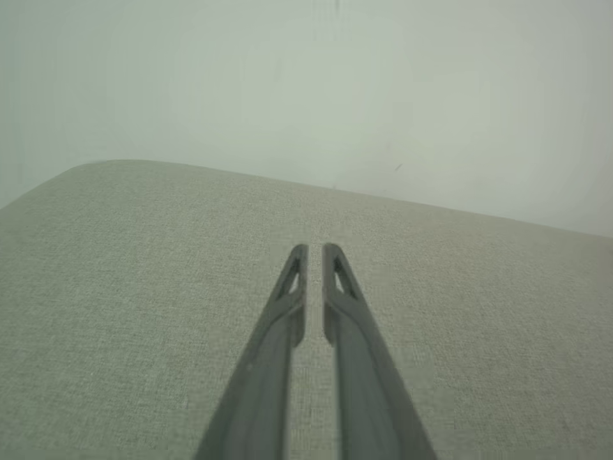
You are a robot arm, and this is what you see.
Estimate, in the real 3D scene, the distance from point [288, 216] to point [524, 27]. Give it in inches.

About 20.2 inches

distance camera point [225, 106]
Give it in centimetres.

About 54.1 centimetres

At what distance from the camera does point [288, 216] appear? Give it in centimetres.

About 33.4 centimetres

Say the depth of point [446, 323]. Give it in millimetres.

About 239 millimetres

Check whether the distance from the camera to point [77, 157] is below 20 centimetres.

No

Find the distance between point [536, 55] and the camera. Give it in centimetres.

About 49.8 centimetres

